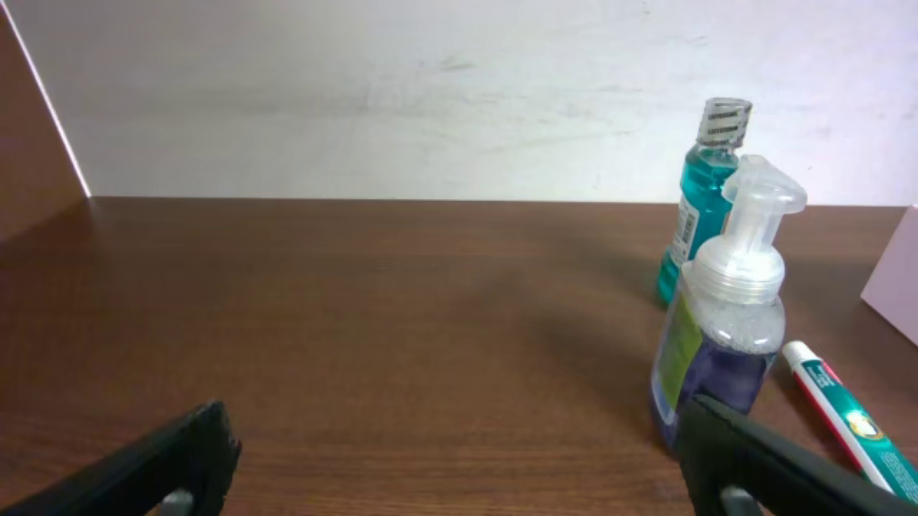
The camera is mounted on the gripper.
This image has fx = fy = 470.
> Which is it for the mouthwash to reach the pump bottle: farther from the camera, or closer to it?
Closer.
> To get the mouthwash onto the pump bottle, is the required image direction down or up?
Down.
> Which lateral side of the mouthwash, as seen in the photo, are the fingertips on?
Left.
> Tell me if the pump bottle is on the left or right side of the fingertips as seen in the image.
Right.
